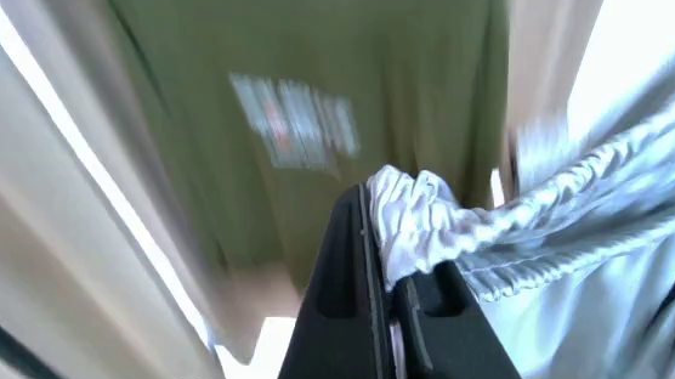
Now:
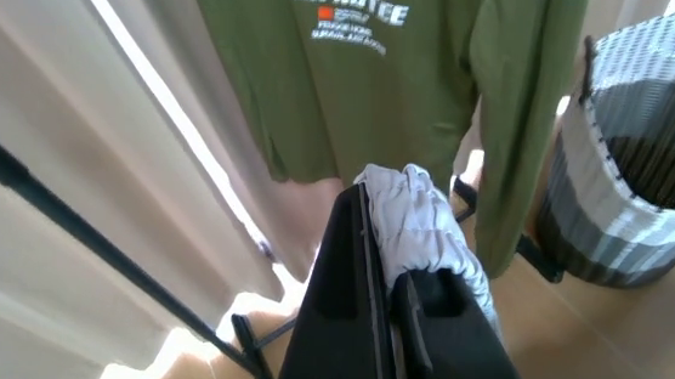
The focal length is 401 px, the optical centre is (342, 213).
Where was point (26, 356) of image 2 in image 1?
out of view
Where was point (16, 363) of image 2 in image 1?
out of view
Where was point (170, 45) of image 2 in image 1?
[130, 158]
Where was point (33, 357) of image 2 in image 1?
out of view
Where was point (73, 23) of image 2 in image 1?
[31, 139]
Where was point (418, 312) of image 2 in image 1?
on the gripper
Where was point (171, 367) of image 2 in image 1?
out of view
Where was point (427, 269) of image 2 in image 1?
on the gripper
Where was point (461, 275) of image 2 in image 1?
on the gripper
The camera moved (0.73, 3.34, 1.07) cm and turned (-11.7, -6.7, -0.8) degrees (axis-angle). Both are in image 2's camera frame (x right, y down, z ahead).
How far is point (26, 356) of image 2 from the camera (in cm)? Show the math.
In image 1: out of view, so can't triangulate
Estimated depth ~ 80.9 cm
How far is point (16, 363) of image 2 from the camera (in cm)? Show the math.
In image 1: out of view, so can't triangulate
Estimated depth ~ 80.4 cm
